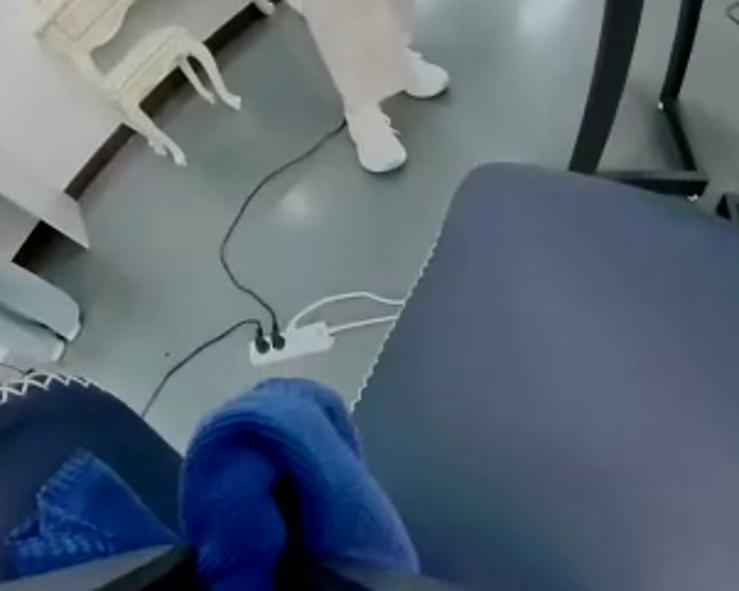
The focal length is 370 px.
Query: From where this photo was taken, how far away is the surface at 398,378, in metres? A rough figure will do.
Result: 0.32 m.
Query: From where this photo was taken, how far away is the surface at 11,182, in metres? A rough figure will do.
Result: 1.18 m.
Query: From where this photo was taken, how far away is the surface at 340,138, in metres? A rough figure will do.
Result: 1.15 m.
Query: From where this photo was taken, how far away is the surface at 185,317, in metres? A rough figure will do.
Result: 1.10 m.
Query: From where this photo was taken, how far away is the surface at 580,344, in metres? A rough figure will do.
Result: 0.28 m.
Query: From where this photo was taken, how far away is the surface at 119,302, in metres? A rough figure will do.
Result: 1.29 m.
